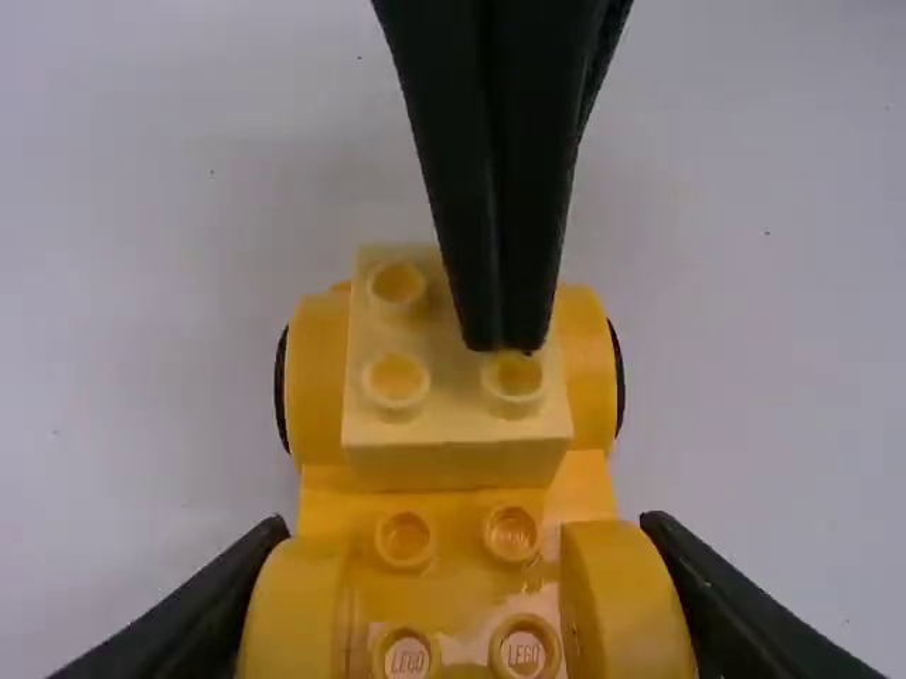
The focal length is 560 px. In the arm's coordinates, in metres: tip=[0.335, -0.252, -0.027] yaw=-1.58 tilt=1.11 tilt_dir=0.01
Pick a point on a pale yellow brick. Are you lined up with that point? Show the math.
Pale yellow brick: pixel (462, 459)
Going straight down, the gripper lands at: (467, 545)
Offset right in the picture ≈ 0.000 m
Offset up in the picture ≈ 0.006 m
Picture right, in the arm's axes = (cos(yaw), sin(yaw)) = (cos(-1.58), sin(-1.58)) = (-0.009, -1.000)
Picture up, in the arm's axes = (-sin(yaw), cos(yaw)) = (1.000, -0.009)
Move = offset right · picture right + offset up · picture up = 0.000 · (-0.009, -1.000) + 0.006 · (1.000, -0.009) = (0.006, 0.000) m
Target = tip + move = (0.335, -0.252) + (0.006, 0.000) = (0.341, -0.252) m
Distance to move = √(0.006² + 0.000²) = 0.006 m
Lined up (within 0.02 m)? 0.006 < 0.02, so yes
